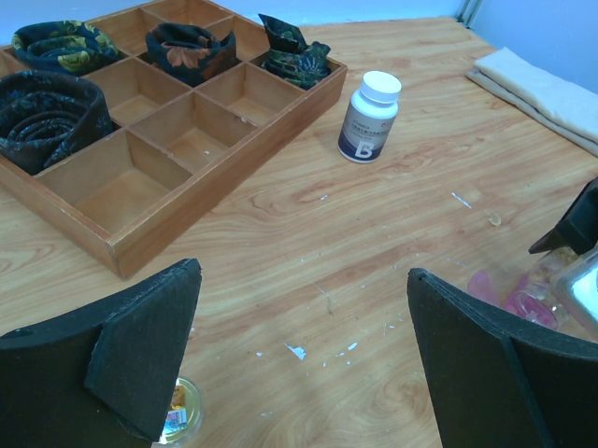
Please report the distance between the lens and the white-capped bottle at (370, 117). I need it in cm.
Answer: 36.2 cm
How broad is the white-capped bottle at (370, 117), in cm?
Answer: 5.0 cm
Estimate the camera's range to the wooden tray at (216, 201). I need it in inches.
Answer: 13.1 in
